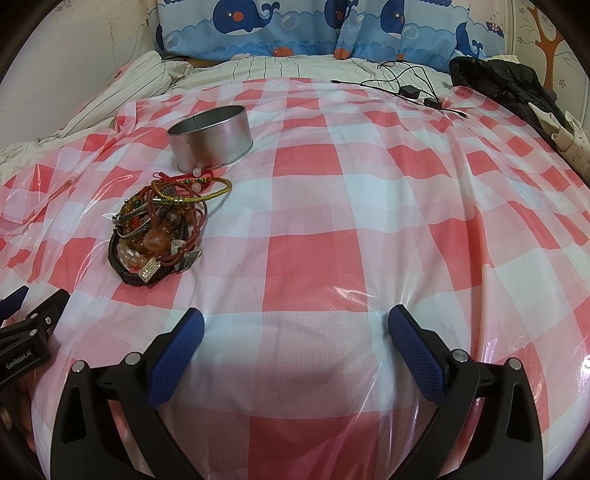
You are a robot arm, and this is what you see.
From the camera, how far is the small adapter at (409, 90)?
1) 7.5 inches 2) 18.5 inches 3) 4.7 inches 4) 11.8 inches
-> 2
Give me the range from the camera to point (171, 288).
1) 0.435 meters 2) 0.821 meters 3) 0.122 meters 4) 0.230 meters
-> 3
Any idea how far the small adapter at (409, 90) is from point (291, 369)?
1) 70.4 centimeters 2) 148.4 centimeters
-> 1
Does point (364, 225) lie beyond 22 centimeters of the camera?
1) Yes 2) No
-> 2
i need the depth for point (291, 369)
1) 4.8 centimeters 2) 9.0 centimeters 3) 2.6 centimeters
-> 2
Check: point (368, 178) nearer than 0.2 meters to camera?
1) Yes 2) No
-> 1
